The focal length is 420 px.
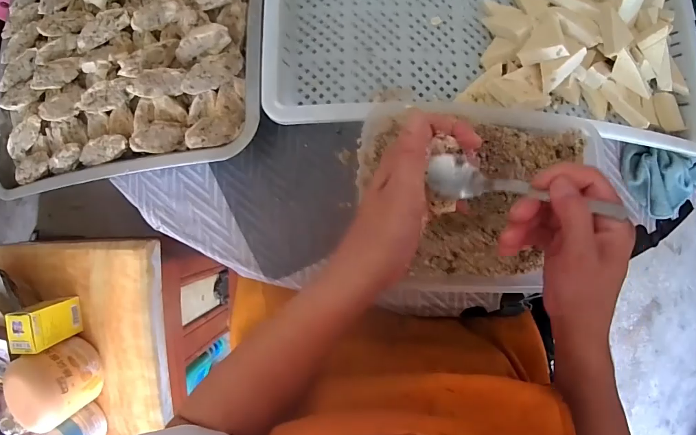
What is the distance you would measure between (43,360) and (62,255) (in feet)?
0.639

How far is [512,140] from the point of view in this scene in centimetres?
34.9

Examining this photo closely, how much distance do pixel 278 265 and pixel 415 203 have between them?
7.93 inches

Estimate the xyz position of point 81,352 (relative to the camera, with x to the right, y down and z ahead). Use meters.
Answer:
(-0.400, 0.179, 0.512)

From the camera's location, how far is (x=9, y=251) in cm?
55.1

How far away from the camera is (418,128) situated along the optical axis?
0.241m

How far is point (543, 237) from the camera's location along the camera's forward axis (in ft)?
0.915

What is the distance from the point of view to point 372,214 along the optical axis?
252mm

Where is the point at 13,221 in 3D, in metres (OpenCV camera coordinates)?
(-1.140, -0.058, 1.114)

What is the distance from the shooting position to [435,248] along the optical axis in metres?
0.341

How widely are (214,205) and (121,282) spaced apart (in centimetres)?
26.6

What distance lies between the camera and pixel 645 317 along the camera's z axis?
101.3 centimetres

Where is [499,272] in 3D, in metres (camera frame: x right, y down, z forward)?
(0.127, 0.043, 0.339)

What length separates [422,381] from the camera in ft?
0.988

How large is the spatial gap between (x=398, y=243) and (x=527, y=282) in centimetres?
16.6

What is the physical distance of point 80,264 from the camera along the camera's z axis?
56.2 centimetres

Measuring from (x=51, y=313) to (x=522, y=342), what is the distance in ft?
1.942
